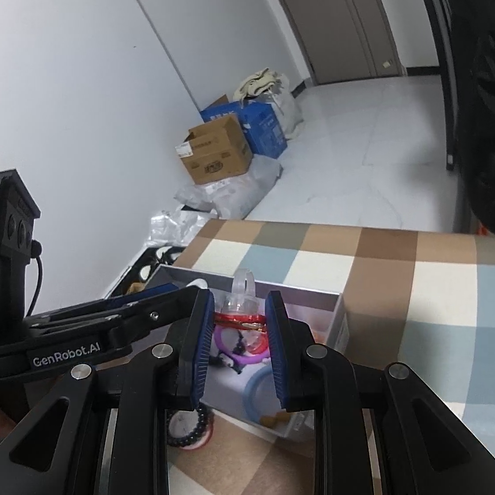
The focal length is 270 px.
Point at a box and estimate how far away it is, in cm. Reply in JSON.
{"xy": [214, 151], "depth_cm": 109.0}
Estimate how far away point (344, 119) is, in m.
1.453
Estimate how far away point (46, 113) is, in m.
0.721
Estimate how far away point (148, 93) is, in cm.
105.1
